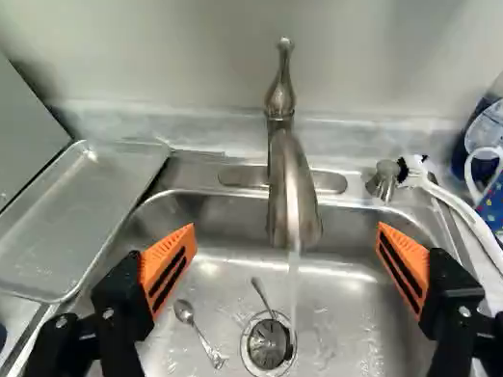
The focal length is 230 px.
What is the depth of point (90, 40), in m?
0.405
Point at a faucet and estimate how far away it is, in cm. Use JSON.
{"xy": [293, 220], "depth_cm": 19.8}
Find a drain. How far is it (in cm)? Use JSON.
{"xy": [268, 347], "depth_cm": 46.3}
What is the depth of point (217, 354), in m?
0.453
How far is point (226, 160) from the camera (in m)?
0.500
